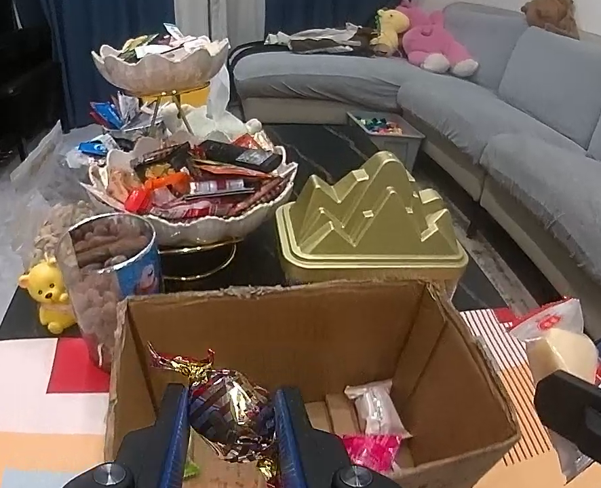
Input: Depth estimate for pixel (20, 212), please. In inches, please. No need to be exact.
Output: About 16 in.
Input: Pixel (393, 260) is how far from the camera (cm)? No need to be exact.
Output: About 41 cm.
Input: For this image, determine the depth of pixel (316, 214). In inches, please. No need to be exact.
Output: About 16 in.
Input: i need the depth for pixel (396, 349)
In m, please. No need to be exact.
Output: About 0.35 m.
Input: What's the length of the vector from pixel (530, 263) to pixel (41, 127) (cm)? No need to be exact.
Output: About 244 cm.
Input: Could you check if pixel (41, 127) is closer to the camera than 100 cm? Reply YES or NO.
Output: NO.
